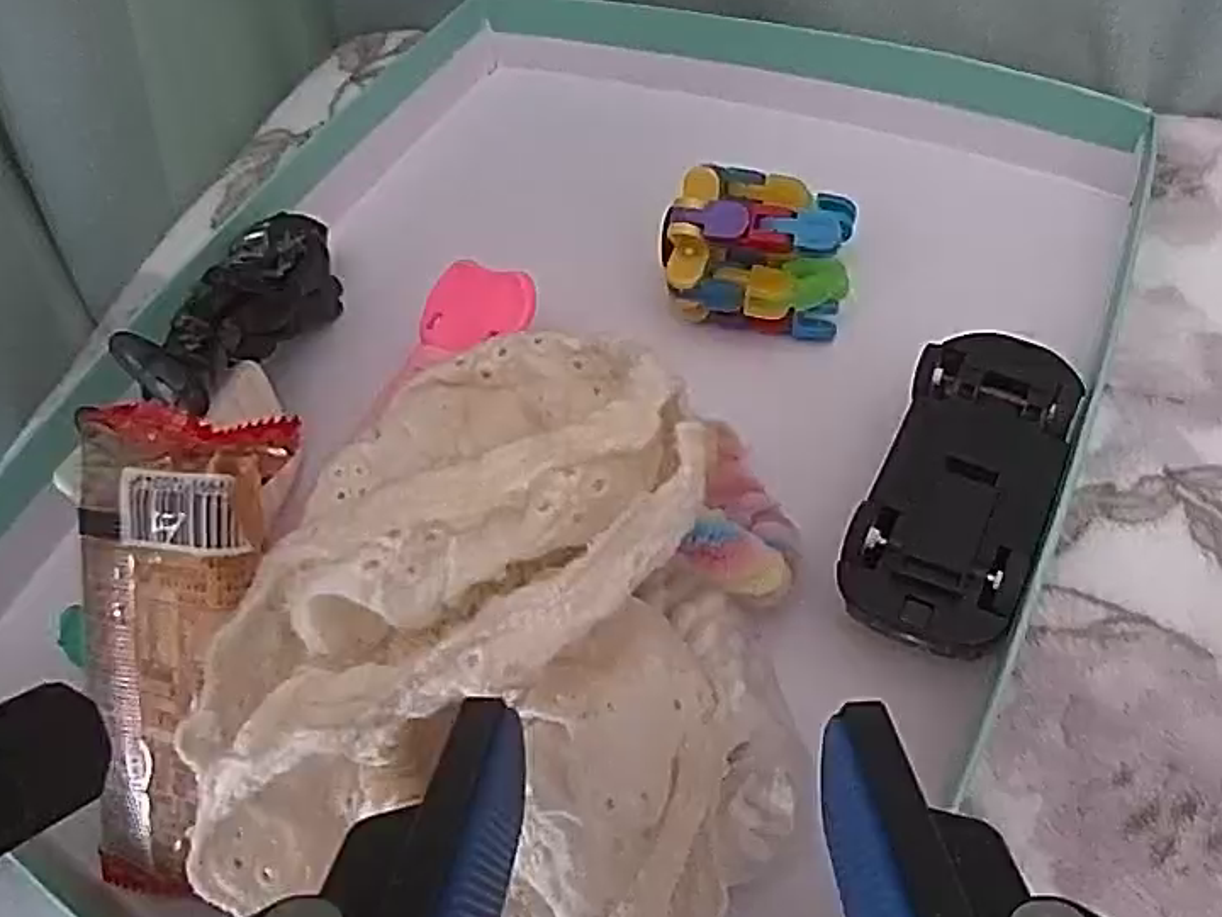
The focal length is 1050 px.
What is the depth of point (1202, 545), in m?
0.207
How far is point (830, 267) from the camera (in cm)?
24.6
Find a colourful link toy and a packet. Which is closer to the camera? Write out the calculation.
Colourful link toy: at (751, 241), depth ≈ 23.2 cm
Packet: at (177, 486), depth ≈ 16.4 cm
Compare the depths: 16.4 < 23.2
Answer: packet
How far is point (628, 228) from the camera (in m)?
0.288
